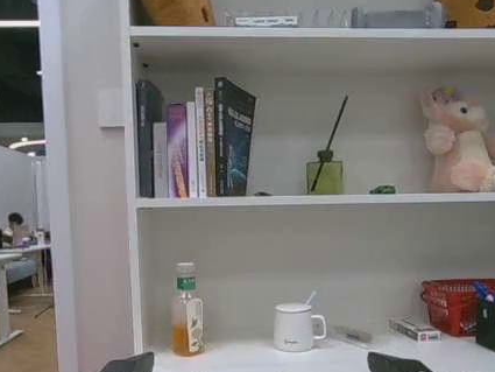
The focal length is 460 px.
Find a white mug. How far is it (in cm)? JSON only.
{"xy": [295, 336], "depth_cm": 101.7}
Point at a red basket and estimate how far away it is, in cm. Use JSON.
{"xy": [450, 299], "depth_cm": 109.3}
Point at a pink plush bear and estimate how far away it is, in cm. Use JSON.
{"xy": [460, 144], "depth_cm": 109.4}
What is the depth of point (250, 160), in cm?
119.4
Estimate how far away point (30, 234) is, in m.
5.332
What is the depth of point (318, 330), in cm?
106.0
